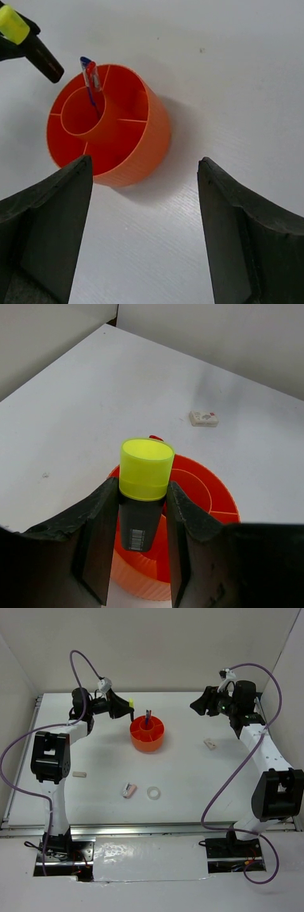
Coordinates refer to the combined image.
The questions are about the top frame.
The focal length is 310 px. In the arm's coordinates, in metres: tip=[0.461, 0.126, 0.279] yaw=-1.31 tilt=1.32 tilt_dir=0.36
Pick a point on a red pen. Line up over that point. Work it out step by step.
Red pen: at (92, 79)
Spot straight below the gripper: (234, 223)
Gap right in the image ≈ -0.112 m
Gap up in the image ≈ 0.138 m
Image right, in the arm's axes = (cos(yaw), sin(yaw)) = (cos(-1.31), sin(-1.31)) = (0.258, -0.966)
Image up, in the arm's axes = (-sin(yaw), cos(yaw)) = (0.966, 0.258)
Move = gap right * image right + gap up * image up = -0.112 * (0.258, -0.966) + 0.138 * (0.966, 0.258) = (0.104, 0.144) m
Goal = tip + move = (0.461, 0.126) + (0.104, 0.144) = (0.565, 0.270) m
Length of the move = sqrt(0.104^2 + 0.144^2) = 0.178 m
Already lined up (within 0.02 m)? 0.178 >= 0.02, so no
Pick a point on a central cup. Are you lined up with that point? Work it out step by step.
Central cup: at (86, 116)
Spot straight below the gripper: (234, 223)
Gap right in the image ≈ -0.153 m
Gap up in the image ≈ 0.124 m
Image right, in the arm's axes = (cos(yaw), sin(yaw)) = (cos(-1.31), sin(-1.31)) = (0.258, -0.966)
Image up, in the arm's axes = (-sin(yaw), cos(yaw)) = (0.966, 0.258)
Move = gap right * image right + gap up * image up = -0.153 * (0.258, -0.966) + 0.124 * (0.966, 0.258) = (0.080, 0.180) m
Goal = tip + move = (0.461, 0.126) + (0.080, 0.180) = (0.541, 0.306) m
Length of the move = sqrt(0.080^2 + 0.180^2) = 0.197 m
Lined up (within 0.02 m)? 0.197 >= 0.02, so no
